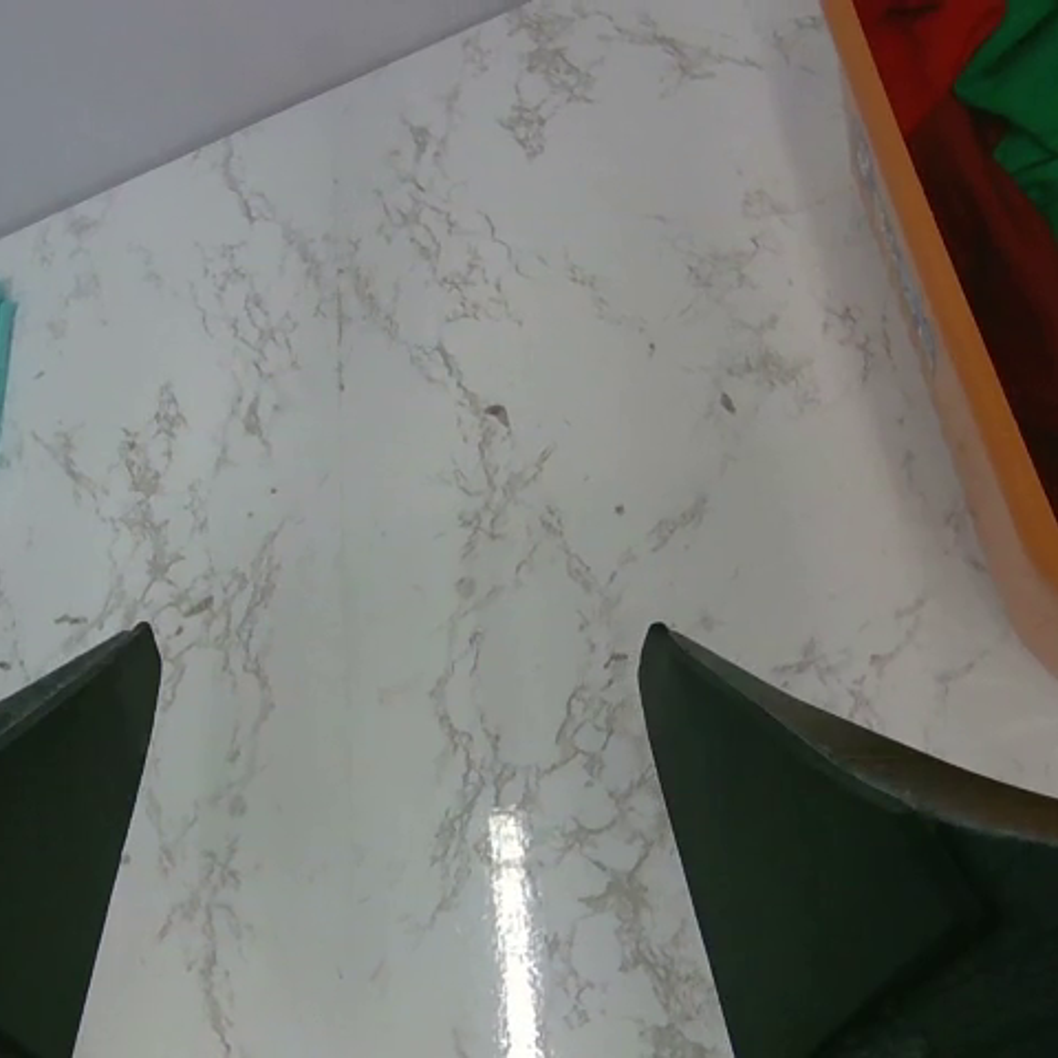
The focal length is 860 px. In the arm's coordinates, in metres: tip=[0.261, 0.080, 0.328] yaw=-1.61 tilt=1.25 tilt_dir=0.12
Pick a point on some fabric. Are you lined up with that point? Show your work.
Fabric: pixel (922, 38)
Going straight down, the gripper lands at: (694, 772)
Error right in the image ≈ 0.143 m
Error up in the image ≈ 0.274 m
Image right, in the arm's axes = (cos(yaw), sin(yaw)) = (cos(-1.61), sin(-1.61)) = (-0.039, -0.999)
Image up, in the arm's axes = (-sin(yaw), cos(yaw)) = (0.999, -0.039)
Move = error right × image right + error up × image up = 0.143 × (-0.039, -0.999) + 0.274 × (0.999, -0.039) = (0.268, -0.154) m
New position = tip + move = (0.261, 0.080) + (0.268, -0.154) = (0.529, -0.074) m
Distance to move = √(0.268² + (-0.154)²) = 0.309 m
Lined up (within 0.02 m)? 0.309 ≥ 0.02, so no
